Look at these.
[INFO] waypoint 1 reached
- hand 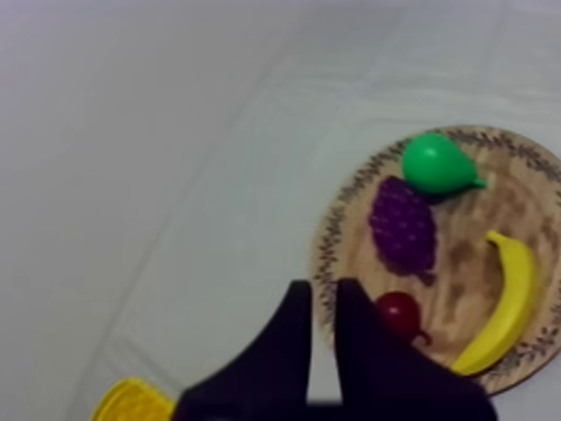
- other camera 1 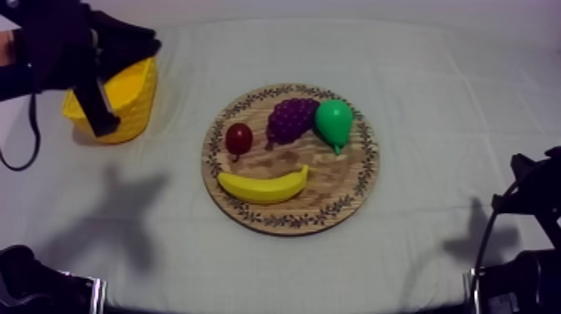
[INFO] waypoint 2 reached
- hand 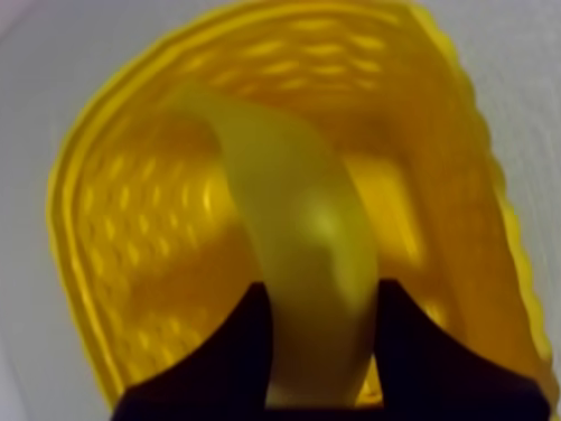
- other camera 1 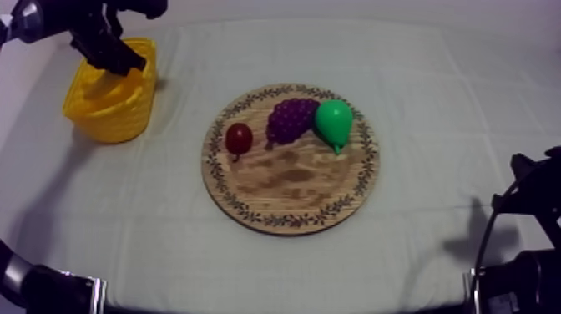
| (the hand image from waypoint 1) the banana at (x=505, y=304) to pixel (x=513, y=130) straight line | 9.5 in |
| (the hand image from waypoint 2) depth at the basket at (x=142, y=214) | 8.8 in |
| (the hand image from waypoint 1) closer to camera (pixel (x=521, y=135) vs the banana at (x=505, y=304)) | The banana at (x=505, y=304) |
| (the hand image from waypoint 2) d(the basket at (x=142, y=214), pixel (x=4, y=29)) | 13.1 in |
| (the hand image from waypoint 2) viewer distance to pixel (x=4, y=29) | 14.5 in |
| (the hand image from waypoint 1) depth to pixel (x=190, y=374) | 22.1 in |
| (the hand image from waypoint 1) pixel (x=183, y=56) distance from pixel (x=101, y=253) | 13.7 in |
